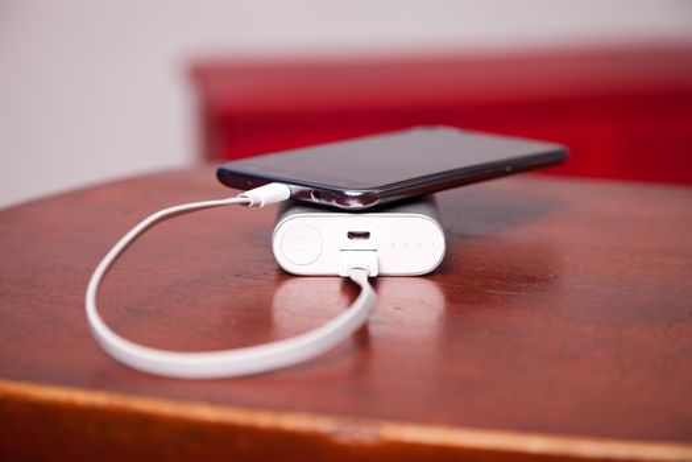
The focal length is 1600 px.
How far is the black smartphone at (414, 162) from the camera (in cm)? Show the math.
Opposite edges: (216, 177), (567, 151)
Physical span parallel to the image plane ≈ 13.0 cm
Span in pixels = √((567 − 216)² + (177 − 151)²) = 352 px
Depth = focal length × physical span ÷ span in pixels = 1600 × 13.0 ÷ 352 = 59.1 cm
